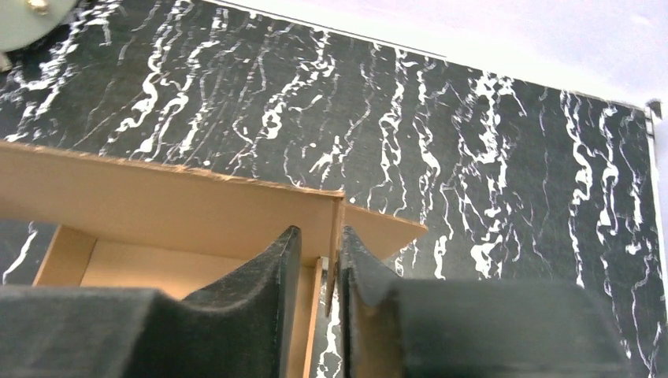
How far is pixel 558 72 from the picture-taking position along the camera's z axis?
0.516m

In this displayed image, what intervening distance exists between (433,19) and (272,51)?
23.6cm

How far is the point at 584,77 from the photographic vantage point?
1.688 ft

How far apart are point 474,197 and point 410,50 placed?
0.251 meters

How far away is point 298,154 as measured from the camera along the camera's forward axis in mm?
444

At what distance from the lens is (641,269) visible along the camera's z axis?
43.1 cm

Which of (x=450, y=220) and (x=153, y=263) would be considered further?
(x=450, y=220)

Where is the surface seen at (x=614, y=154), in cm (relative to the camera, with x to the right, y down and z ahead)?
(40.4, -5.5, 48.7)

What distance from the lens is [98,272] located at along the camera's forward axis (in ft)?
1.198

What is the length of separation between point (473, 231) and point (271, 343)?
400 millimetres

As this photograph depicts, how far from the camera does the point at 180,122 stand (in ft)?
1.458

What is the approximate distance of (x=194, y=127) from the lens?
443mm

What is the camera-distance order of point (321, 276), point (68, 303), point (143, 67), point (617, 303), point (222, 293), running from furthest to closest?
point (143, 67), point (617, 303), point (321, 276), point (222, 293), point (68, 303)

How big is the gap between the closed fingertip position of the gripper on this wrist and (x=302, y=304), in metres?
0.239

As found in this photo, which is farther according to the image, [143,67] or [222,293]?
[143,67]

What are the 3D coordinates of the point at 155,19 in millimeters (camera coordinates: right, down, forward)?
(-263, -255, 497)

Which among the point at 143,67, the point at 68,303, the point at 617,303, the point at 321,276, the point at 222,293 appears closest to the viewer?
the point at 68,303

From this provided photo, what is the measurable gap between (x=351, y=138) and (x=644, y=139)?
439 millimetres

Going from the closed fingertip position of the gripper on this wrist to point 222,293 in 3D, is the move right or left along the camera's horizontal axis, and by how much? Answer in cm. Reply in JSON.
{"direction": "left", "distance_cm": 1.7}

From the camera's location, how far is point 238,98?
1.522 ft

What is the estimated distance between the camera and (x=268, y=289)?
7.9cm

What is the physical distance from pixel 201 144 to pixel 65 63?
226 mm

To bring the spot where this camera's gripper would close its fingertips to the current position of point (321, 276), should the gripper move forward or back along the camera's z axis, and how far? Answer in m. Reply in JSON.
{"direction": "forward", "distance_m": 0.212}

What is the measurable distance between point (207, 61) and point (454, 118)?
35.9 centimetres

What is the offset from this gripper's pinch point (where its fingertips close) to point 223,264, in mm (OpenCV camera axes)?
(-115, 62, 228)

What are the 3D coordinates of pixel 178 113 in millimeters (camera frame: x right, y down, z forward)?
(-206, -104, 448)
